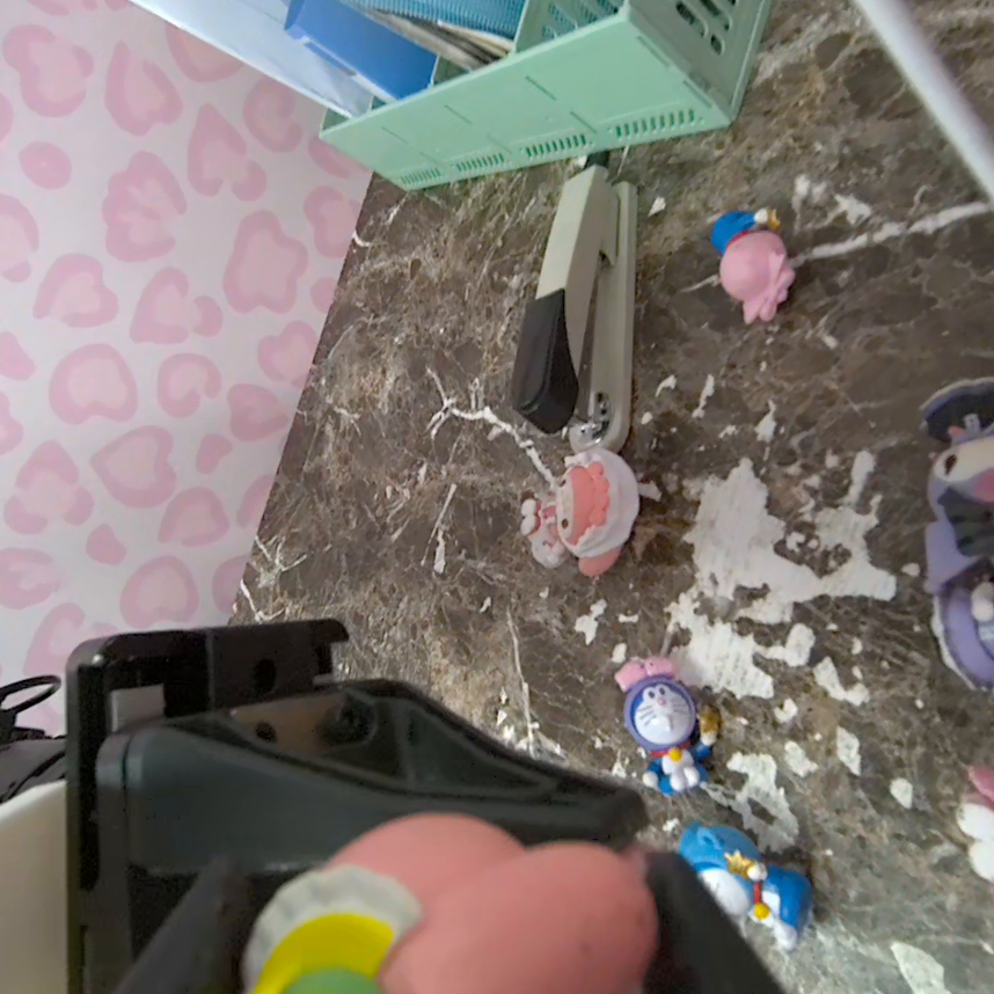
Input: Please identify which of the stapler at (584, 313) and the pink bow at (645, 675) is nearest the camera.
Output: pink bow
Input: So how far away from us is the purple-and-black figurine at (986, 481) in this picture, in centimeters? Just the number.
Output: 24.5
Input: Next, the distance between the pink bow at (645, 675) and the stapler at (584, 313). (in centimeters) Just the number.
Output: 17.4
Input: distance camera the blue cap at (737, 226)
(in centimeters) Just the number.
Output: 35.7
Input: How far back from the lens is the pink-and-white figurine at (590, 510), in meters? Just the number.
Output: 0.365
